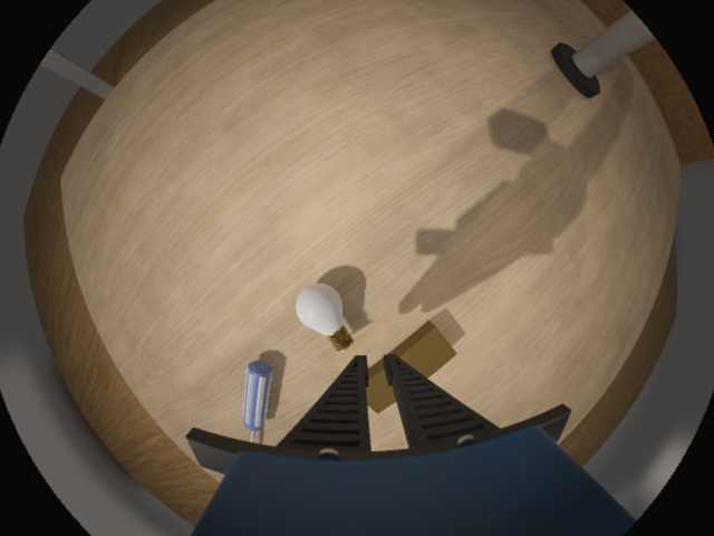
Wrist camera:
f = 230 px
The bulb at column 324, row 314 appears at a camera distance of 130 mm.
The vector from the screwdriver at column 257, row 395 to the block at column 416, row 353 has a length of 119 mm.
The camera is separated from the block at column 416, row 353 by 145 mm.
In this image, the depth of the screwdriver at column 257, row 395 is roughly 144 mm.
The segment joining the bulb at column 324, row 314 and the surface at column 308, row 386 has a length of 76 mm.
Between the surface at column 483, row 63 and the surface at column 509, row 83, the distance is 32 mm.
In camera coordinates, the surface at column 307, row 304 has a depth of 130 mm.
